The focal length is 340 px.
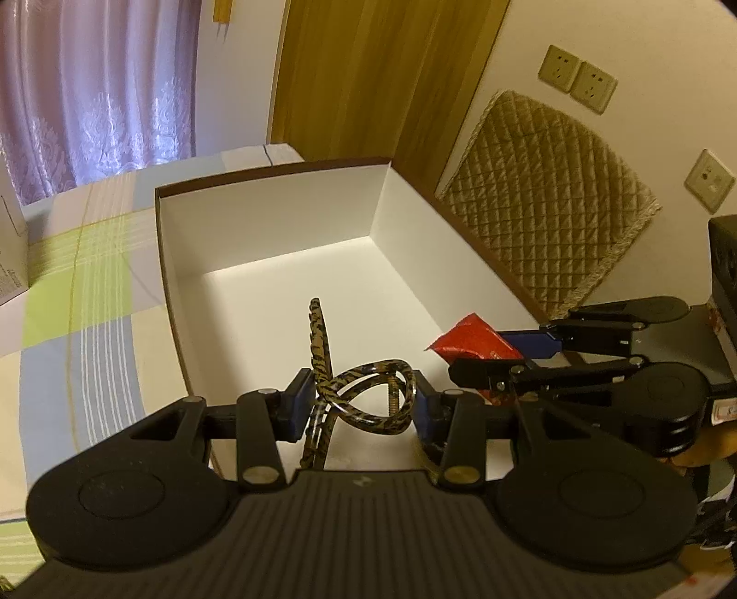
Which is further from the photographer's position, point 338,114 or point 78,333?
point 338,114

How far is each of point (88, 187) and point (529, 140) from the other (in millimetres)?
812

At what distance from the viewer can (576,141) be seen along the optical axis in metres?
0.522

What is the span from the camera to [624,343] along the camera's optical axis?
154mm

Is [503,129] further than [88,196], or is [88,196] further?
[503,129]

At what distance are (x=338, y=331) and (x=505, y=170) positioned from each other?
55.6 centimetres

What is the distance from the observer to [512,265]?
2.304ft

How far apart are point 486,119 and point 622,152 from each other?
12.18 inches

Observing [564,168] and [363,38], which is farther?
[564,168]

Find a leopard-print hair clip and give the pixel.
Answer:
(369,406)

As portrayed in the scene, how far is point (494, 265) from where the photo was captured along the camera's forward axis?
27.9 cm

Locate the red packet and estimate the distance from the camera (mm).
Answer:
(470,343), 203 mm

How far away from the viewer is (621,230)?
18.99 inches

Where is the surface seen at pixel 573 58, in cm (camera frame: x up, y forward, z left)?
(48.3, 48.2, -43.2)

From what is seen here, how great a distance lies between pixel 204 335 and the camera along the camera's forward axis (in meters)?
0.295

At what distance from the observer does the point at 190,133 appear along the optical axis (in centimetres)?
117.0

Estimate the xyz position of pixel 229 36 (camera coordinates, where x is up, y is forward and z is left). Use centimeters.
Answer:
(60.7, 59.5, 31.6)

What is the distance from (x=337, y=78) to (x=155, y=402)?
0.559 meters

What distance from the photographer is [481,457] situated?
66 mm
